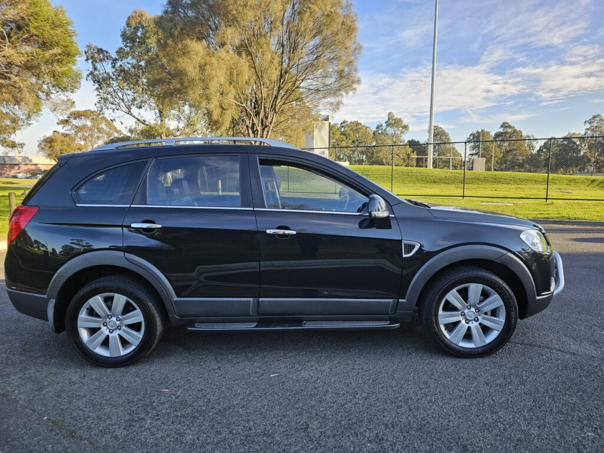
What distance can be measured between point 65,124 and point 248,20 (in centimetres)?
4015

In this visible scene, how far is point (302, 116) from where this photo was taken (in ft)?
80.5

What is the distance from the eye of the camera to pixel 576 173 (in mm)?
23172

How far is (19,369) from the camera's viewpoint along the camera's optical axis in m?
3.25

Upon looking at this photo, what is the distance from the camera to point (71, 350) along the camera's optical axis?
11.9ft

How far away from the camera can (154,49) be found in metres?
32.1

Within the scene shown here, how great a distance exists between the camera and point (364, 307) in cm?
333

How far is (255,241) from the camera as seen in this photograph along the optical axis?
323 centimetres

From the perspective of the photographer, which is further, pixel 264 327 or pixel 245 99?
pixel 245 99

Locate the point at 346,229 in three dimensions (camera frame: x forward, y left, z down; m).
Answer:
(3.27, -0.36, 0.02)

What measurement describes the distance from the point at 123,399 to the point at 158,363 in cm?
54

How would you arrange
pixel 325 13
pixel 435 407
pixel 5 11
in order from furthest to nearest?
pixel 325 13, pixel 5 11, pixel 435 407

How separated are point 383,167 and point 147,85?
2527cm

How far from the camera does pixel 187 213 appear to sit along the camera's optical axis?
10.7ft

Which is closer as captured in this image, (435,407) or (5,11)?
(435,407)

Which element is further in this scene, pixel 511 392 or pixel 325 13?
pixel 325 13

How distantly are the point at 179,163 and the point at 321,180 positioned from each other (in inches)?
48.2

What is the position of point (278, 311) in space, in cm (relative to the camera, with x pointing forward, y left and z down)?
(331, 20, 69)

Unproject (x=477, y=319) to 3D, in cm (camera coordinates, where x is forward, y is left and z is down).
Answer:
(333, -145, 77)

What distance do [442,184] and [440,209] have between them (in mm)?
31209

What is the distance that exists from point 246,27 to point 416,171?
22534 millimetres

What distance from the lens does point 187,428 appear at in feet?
8.12

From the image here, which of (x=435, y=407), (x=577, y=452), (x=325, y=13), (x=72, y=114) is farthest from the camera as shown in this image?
(x=72, y=114)
